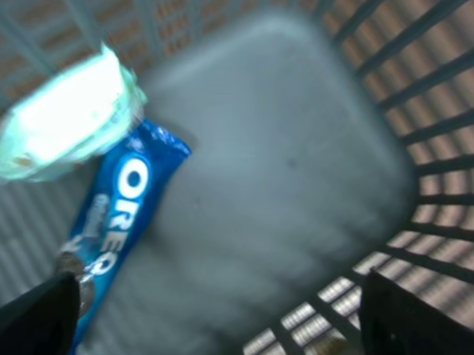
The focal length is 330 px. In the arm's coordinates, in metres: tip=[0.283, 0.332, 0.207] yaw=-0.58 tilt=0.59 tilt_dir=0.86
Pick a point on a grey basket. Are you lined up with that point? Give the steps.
Grey basket: pixel (406, 66)
Spot straight below the gripper: (195, 243)
Gap right in the picture ≈ 0.151 m
Gap up in the picture ≈ 0.135 m
Picture right, in the arm's axes = (cos(yaw), sin(yaw)) = (cos(-0.58), sin(-0.58)) = (0.836, -0.548)
Picture up, in the arm's axes = (-sin(yaw), cos(yaw)) = (0.548, 0.836)
Move = gap right × picture right + gap up × picture up = 0.151 × (0.836, -0.548) + 0.135 × (0.548, 0.836) = (0.200, 0.030) m
Goal = tip + move = (0.283, 0.332) + (0.200, 0.030) = (0.483, 0.362) m
Length of the move = √(0.200² + 0.030²) = 0.202 m
Lined up (within 0.02 m)? 0.202 ≥ 0.02, so no
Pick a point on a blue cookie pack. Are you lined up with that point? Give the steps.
Blue cookie pack: pixel (91, 253)
Spot straight below the gripper: (195, 243)
Gap right in the picture ≈ -0.072 m
Gap up in the picture ≈ -0.003 m
Picture right, in the arm's axes = (cos(yaw), sin(yaw)) = (cos(-0.58), sin(-0.58)) = (0.836, -0.548)
Picture up, in the arm's axes = (-sin(yaw), cos(yaw)) = (0.548, 0.836)
Move = gap right × picture right + gap up × picture up = -0.072 × (0.836, -0.548) + (-0.003) × (0.548, 0.836) = (-0.062, 0.037) m
Goal = tip + move = (0.283, 0.332) + (-0.062, 0.037) = (0.221, 0.369) m
Length of the move = √((-0.062)² + 0.037²) = 0.072 m
Lined up (within 0.02 m)? 0.072 ≥ 0.02, so no
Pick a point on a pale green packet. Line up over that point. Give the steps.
Pale green packet: pixel (67, 124)
Spot straight below the gripper: (195, 243)
Gap right in the picture ≈ -0.091 m
Gap up in the picture ≈ 0.084 m
Picture right, in the arm's axes = (cos(yaw), sin(yaw)) = (cos(-0.58), sin(-0.58)) = (0.836, -0.548)
Picture up, in the arm's axes = (-sin(yaw), cos(yaw)) = (0.548, 0.836)
Move = gap right × picture right + gap up × picture up = -0.091 × (0.836, -0.548) + 0.084 × (0.548, 0.836) = (-0.030, 0.120) m
Goal = tip + move = (0.283, 0.332) + (-0.030, 0.120) = (0.253, 0.452) m
Length of the move = √((-0.030)² + 0.120²) = 0.124 m
Already lined up (within 0.02 m)? 0.124 ≥ 0.02, so no
